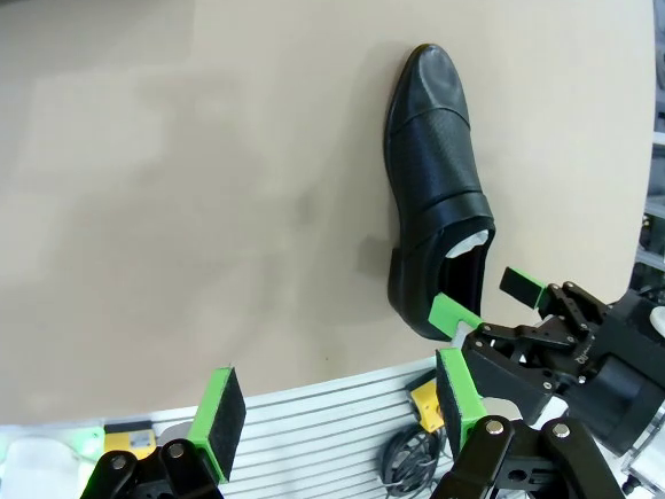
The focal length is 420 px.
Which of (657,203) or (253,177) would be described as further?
(657,203)

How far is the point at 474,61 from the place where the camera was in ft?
1.292

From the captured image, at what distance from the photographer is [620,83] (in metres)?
0.494

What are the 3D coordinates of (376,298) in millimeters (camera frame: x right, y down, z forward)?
(46, 51, 431)

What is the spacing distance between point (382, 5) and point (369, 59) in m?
0.057

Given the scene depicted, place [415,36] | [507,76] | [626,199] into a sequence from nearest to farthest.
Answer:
[415,36], [507,76], [626,199]

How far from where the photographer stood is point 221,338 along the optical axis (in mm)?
379

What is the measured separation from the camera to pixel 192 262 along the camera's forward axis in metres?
0.348

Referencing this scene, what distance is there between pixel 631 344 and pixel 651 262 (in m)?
2.162

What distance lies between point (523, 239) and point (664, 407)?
33.8cm

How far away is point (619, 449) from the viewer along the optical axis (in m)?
0.192

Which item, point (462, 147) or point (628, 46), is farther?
point (628, 46)

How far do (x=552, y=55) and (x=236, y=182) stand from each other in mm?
410

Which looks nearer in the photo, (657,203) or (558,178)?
(558,178)

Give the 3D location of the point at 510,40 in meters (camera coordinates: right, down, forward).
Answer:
(0.202, -0.238, 0.403)

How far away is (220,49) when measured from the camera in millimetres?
305

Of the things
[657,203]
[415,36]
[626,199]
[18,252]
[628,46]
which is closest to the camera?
[18,252]

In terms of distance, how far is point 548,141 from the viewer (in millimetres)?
464

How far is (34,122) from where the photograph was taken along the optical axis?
0.263 metres

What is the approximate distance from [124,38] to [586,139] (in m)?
0.562

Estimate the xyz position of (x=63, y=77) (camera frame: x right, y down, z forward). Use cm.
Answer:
(-21.3, -13.7, 26.2)

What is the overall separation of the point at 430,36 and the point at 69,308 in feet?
1.390

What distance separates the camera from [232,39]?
306 millimetres
